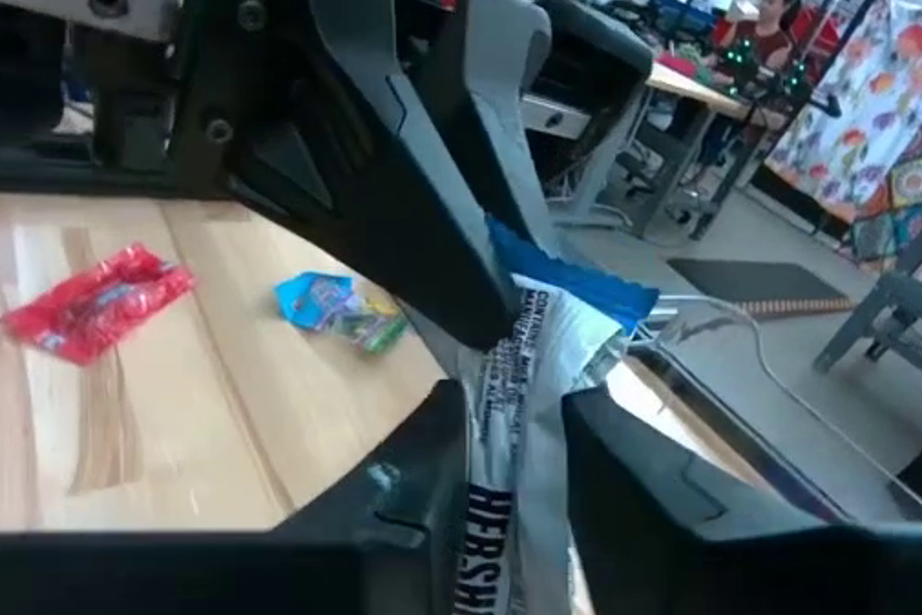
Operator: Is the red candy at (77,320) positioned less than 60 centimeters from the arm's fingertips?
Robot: Yes.
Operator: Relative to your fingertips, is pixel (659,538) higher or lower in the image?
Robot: Lower.
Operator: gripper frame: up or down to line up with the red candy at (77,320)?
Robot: Down.
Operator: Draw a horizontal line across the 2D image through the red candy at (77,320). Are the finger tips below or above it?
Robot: Below.
